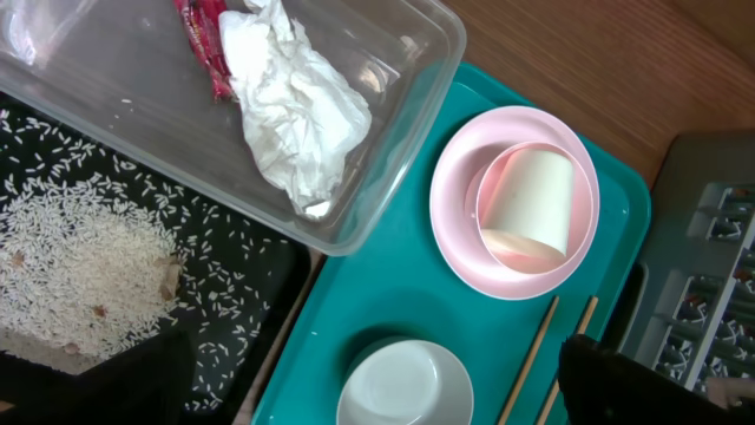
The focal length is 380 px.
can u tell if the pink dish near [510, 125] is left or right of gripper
right
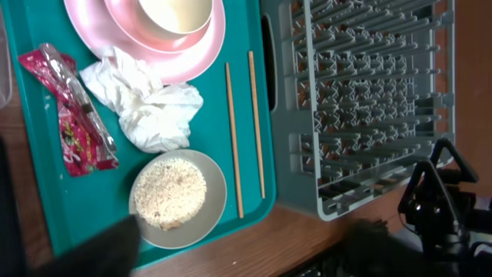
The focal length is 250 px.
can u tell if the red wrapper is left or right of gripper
left
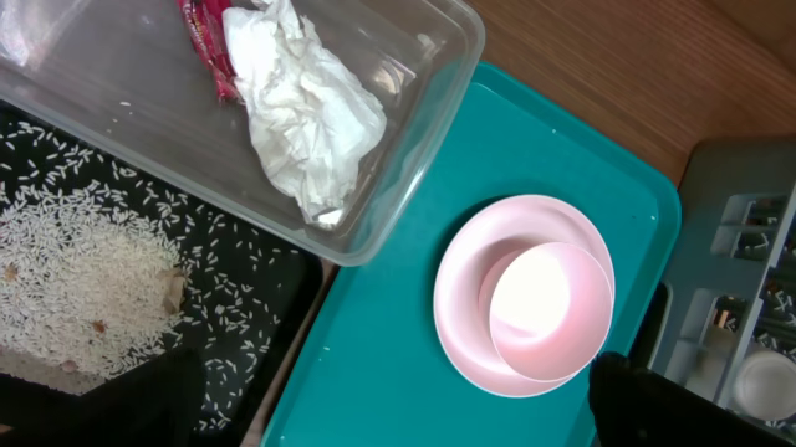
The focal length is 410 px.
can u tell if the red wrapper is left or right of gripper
left
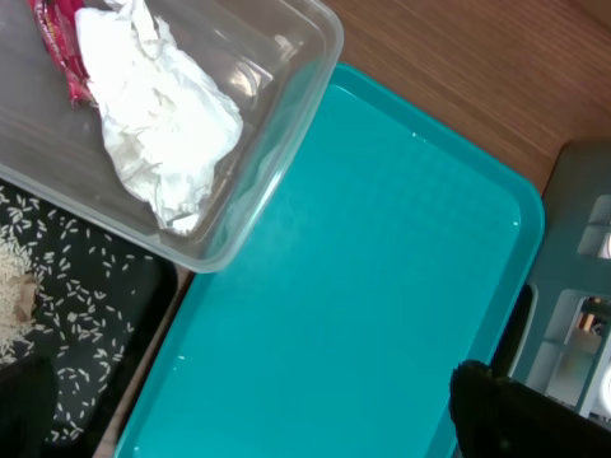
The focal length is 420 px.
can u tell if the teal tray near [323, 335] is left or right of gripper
right
